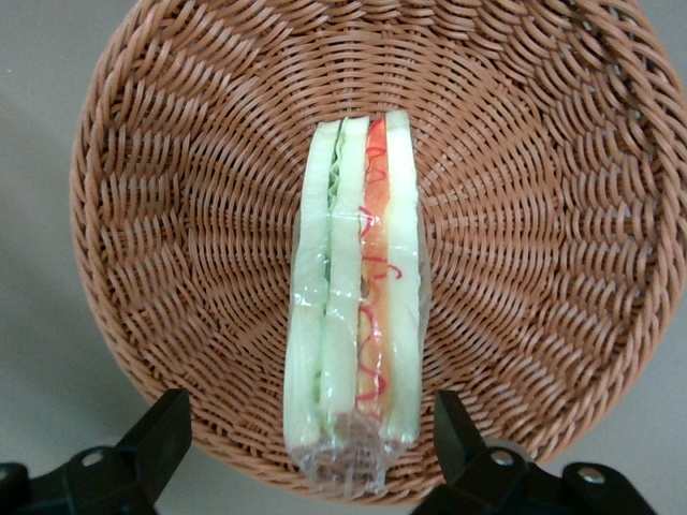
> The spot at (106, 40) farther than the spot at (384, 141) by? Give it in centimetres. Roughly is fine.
About 6 cm
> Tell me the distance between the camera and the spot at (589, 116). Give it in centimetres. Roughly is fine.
About 20 cm
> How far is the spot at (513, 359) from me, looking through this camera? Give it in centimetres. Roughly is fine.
About 24 cm
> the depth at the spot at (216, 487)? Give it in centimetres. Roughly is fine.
About 30 cm
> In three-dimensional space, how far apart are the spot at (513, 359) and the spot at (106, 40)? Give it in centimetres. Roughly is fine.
About 30 cm
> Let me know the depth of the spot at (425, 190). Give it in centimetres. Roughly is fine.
About 23 cm
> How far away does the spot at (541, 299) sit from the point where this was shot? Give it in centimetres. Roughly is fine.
About 24 cm
